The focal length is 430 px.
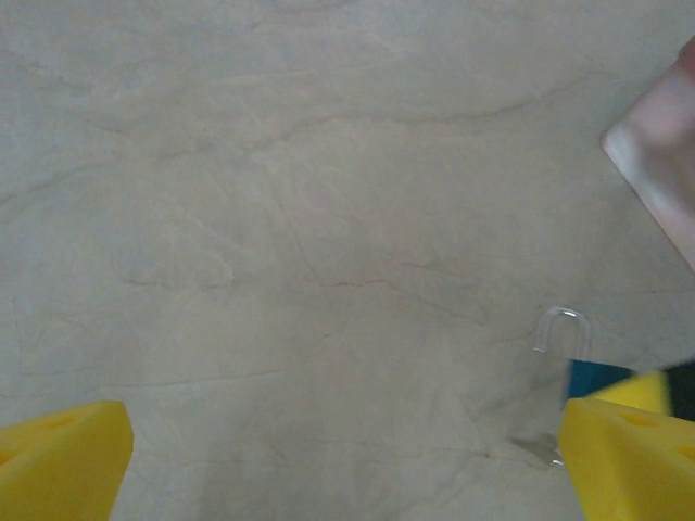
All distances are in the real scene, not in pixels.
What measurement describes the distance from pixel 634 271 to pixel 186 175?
0.280 meters

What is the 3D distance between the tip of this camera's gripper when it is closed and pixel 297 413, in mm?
125

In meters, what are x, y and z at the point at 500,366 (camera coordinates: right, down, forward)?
(0.085, 0.056, 0.228)

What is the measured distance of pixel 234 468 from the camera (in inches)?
7.73

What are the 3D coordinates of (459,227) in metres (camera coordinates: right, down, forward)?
(0.072, -0.021, 0.260)

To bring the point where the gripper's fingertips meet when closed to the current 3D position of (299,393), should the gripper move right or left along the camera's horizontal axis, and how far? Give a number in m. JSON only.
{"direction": "left", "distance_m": 0.022}

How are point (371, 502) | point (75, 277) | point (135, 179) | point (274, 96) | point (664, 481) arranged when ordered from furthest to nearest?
1. point (274, 96)
2. point (135, 179)
3. point (75, 277)
4. point (371, 502)
5. point (664, 481)

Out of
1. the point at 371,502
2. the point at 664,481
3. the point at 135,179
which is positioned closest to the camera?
the point at 664,481

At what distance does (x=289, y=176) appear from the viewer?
26.1cm

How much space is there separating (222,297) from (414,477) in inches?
5.18

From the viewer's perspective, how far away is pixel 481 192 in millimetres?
271

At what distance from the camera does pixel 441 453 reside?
208 mm

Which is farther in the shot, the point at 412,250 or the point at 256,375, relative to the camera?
the point at 412,250

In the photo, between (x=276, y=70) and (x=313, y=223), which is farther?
(x=276, y=70)

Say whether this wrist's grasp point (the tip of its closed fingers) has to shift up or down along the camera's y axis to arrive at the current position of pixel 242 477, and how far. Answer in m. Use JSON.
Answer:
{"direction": "down", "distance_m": 0.064}

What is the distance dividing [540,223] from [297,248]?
0.502 ft

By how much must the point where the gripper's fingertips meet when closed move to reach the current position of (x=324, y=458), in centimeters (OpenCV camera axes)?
(-0.9, 5.9, 10.9)

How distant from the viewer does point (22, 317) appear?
213 millimetres

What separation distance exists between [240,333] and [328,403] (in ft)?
0.188

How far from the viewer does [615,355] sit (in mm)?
238

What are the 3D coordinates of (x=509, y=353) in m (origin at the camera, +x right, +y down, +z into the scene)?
(0.092, 0.050, 0.232)

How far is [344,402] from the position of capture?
0.699ft

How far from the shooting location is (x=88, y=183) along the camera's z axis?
0.804ft

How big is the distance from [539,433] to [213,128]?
0.257m

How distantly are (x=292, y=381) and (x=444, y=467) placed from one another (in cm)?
8.5

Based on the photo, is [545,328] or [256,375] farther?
[545,328]

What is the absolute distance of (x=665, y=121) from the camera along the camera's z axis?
24.9 centimetres
